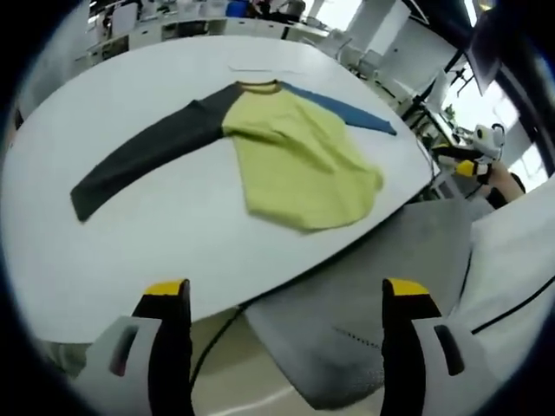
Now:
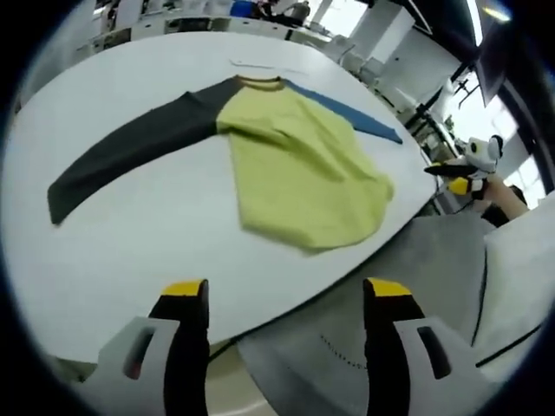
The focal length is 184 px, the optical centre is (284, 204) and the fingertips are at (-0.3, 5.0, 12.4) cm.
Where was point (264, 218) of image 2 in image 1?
[266, 206]
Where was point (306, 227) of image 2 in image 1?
[302, 212]
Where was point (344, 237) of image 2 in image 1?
[336, 220]
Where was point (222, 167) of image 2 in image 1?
[228, 166]
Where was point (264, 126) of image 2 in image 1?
[263, 128]
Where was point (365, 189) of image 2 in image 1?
[356, 179]
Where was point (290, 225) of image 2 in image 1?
[288, 211]
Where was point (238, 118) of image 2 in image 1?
[241, 122]
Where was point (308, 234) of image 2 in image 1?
[304, 217]
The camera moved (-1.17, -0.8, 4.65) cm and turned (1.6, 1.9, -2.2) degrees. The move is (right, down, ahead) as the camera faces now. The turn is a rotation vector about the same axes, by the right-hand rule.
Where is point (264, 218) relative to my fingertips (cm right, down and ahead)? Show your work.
Match in image 1: (266, 206)
Lens distortion: small
Corrected for the turn = (266, 206) rotated by (-1.6, -1.9, 2.2) degrees = (260, 210)
Shift in y = 210 - 218 = -8 px, too small to triangulate
Depth ≈ 21.2 cm
Right of the camera = (x - centre x) · depth / focal length = (264 - 284) · 21.2 / 184 = -2.3 cm
Down from the camera = (y - centre y) · depth / focal length = (218 - 204) · 21.2 / 184 = 1.6 cm
Offset = (right, down, depth) - fingertips = (-2.3, 1.6, 21.2) - (-0.3, 5.0, 12.4) = (-2.0, -3.4, 8.8) cm
Is that point where the fingertips would close? no
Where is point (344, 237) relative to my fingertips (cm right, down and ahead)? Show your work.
Match in image 1: (336, 220)
Lens distortion: too large to triangulate
Depth ≈ 24.6 cm
Right of the camera ≈ 8.4 cm
Down from the camera ≈ 4.7 cm
Offset = (right, down, depth) - fingertips = (8.4, 4.7, 24.6) - (-0.3, 5.0, 12.4) = (8.7, -0.3, 12.2) cm
Is that point where the fingertips would close? no
